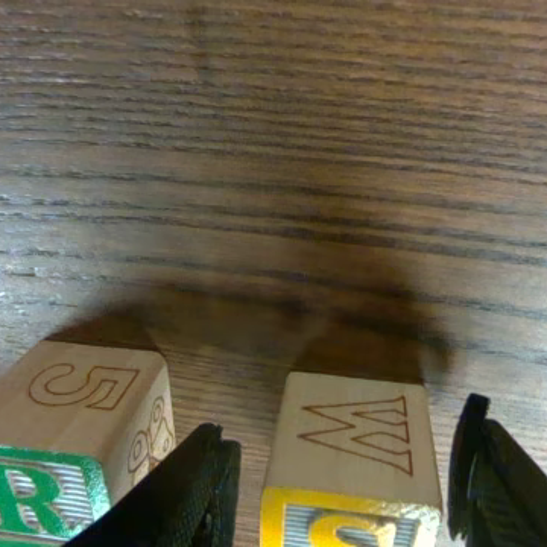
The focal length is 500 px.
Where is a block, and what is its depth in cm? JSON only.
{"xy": [353, 494], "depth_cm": 8.0}
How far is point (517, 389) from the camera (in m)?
0.10
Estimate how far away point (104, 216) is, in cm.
9.5
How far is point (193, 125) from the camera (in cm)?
8.6
